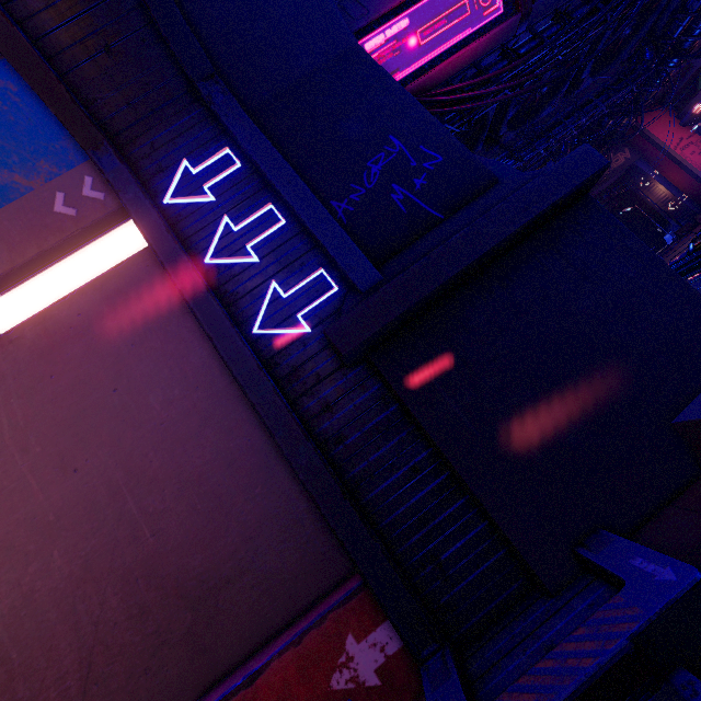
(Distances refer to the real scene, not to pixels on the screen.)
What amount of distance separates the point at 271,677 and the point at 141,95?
28.5 ft

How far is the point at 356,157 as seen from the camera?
5859mm

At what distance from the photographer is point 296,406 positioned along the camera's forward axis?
191 inches

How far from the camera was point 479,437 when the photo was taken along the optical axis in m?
4.24

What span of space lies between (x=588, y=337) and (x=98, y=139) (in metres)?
7.94

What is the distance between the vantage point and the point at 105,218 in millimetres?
6230

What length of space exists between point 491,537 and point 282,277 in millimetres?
4511

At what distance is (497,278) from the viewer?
4.71 meters

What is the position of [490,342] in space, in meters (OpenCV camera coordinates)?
(1.80, -0.11, 4.51)

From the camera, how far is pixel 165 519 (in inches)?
200

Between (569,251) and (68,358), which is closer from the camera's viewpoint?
(569,251)

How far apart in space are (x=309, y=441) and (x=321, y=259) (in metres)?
2.73

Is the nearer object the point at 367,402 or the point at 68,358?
the point at 367,402

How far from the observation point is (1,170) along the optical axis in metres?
5.76

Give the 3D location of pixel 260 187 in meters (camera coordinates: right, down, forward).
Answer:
(-1.49, -2.69, 5.79)

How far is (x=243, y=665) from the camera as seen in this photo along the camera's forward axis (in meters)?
4.48

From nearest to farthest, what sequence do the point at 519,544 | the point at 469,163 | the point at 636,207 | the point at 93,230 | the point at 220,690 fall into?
1. the point at 519,544
2. the point at 220,690
3. the point at 469,163
4. the point at 93,230
5. the point at 636,207

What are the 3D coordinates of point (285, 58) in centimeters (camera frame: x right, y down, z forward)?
(-117, -522, 627)

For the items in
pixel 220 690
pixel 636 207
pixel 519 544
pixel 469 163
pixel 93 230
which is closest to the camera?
pixel 519 544

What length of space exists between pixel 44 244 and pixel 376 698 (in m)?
8.22

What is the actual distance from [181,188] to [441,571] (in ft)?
22.6

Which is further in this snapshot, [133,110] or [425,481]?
[133,110]

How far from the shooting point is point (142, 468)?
529 centimetres
